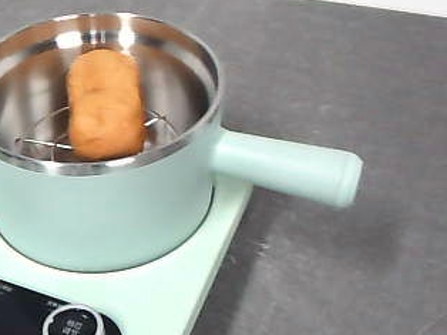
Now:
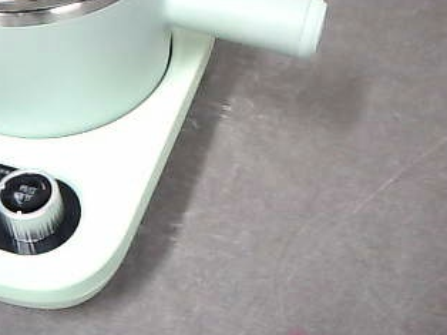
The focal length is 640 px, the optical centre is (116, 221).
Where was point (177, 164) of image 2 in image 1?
[215, 299]
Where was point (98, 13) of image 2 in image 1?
[151, 166]
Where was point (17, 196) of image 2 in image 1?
[64, 330]
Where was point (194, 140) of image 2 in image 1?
[232, 276]
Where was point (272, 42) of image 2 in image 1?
[309, 195]
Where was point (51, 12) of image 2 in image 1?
[108, 164]
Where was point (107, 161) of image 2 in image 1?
[150, 298]
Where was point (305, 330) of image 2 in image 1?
out of view
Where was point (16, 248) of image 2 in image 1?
out of view
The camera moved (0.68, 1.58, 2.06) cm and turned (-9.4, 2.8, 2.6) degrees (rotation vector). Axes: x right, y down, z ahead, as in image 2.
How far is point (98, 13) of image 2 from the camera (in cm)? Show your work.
In image 1: (151, 166)
Lens distortion: small
Corrected for the turn = (151, 166) rotated by (9.4, -2.8, -2.6) degrees = (115, 57)
Disparity in y = 57 - 13 = 44 px
Pixels from centre = 57 - 221 = -164 px
Depth = (focal length * move down - pixels from centre * move ahead) / disparity = (640 * 1.58 - (-164) * 2.06) / 44 = (1011.2 - (-337.84)) / 44 = 1349.04 / 44 = 30.7 cm
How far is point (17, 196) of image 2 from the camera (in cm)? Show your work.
In image 1: (64, 330)
Lens distortion: small
Corrected for the turn = (64, 330) rotated by (9.4, -2.8, -2.6) degrees = (36, 227)
Disparity in y = 227 - 196 = 31 px
Pixels from centre = 227 - 221 = 6 px
Depth = (focal length * move down - pixels from centre * move ahead) / disparity = (640 * 1.58 - 6 * 2.06) / 31 = (1011.2 - 12.36) / 31 = 998.84 / 31 = 32.2 cm
